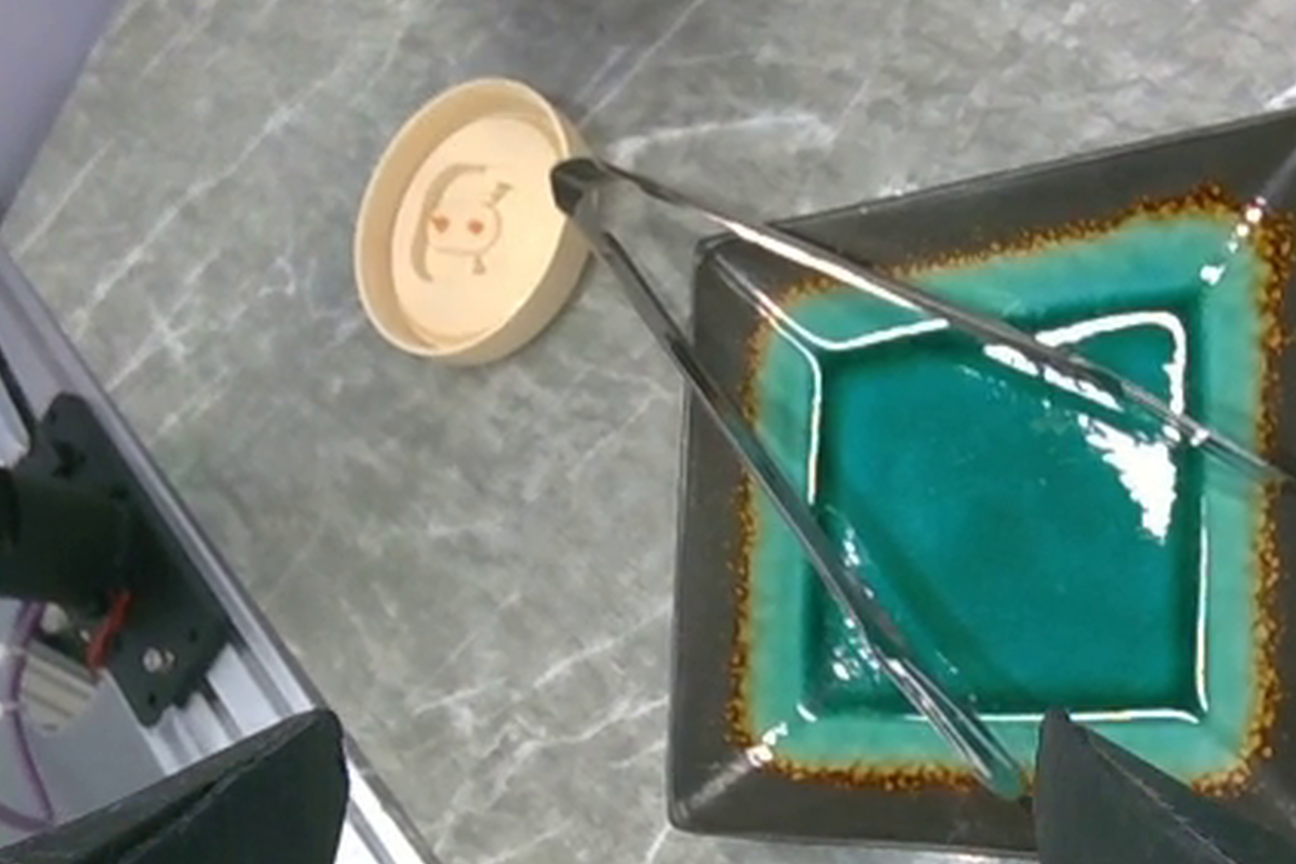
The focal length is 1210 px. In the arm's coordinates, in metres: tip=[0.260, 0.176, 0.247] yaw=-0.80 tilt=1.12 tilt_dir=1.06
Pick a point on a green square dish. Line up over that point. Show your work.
Green square dish: at (1086, 568)
Spot straight below the gripper: (1129, 774)
Error right in the picture ≈ -0.007 m
Error up in the picture ≈ 0.060 m
Picture right, in the arm's axes = (cos(yaw), sin(yaw)) = (cos(-0.80), sin(-0.80)) = (0.697, -0.717)
Picture up, in the arm's axes = (-sin(yaw), cos(yaw)) = (0.717, 0.697)
Move = error right × picture right + error up × picture up = -0.007 × (0.697, -0.717) + 0.060 × (0.717, 0.697) = (0.038, 0.047) m
Goal = tip + move = (0.260, 0.176) + (0.038, 0.047) = (0.298, 0.223) m
Length of the move = √(0.038² + 0.047²) = 0.060 m
Already lined up (within 0.02 m)? 0.060 ≥ 0.02, so no
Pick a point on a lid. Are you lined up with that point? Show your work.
Lid: at (467, 255)
Spot straight below the gripper: (1129, 774)
Error right in the picture ≈ -0.257 m
Error up in the picture ≈ 0.216 m
Picture right, in the arm's axes = (cos(yaw), sin(yaw)) = (cos(-0.80), sin(-0.80)) = (0.697, -0.717)
Picture up, in the arm's axes = (-sin(yaw), cos(yaw)) = (0.717, 0.697)
Move = error right × picture right + error up × picture up = -0.257 × (0.697, -0.717) + 0.216 × (0.717, 0.697) = (-0.024, 0.335) m
Goal = tip + move = (0.260, 0.176) + (-0.024, 0.335) = (0.236, 0.511) m
Length of the move = √((-0.024)² + 0.335²) = 0.336 m
Lined up (within 0.02 m)? 0.336 ≥ 0.02, so no
